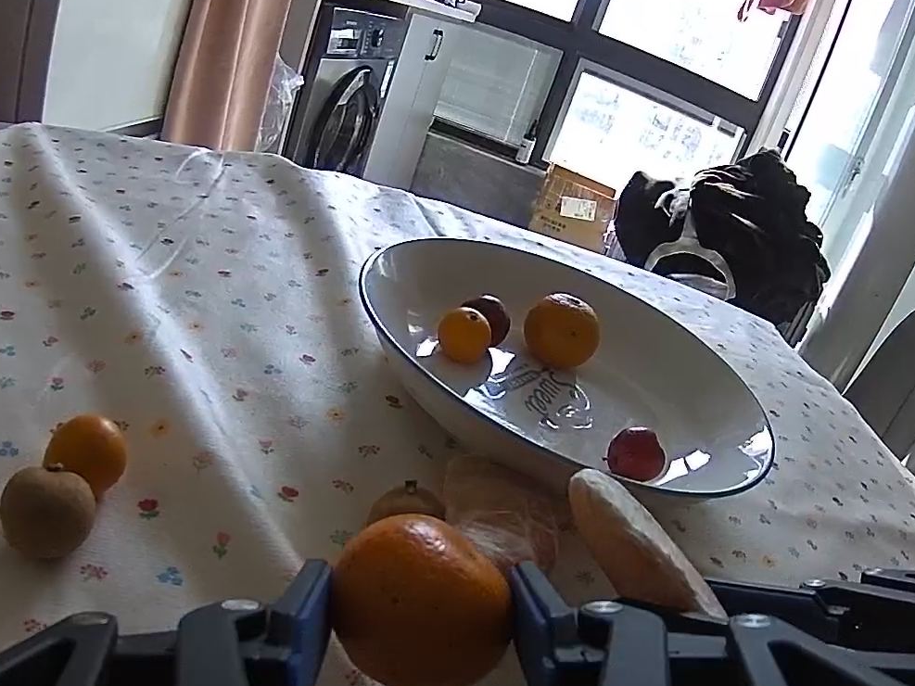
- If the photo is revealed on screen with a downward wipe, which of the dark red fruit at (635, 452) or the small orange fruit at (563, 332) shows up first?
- The small orange fruit.
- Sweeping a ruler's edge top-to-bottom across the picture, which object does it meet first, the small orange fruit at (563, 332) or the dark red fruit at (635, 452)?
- The small orange fruit.
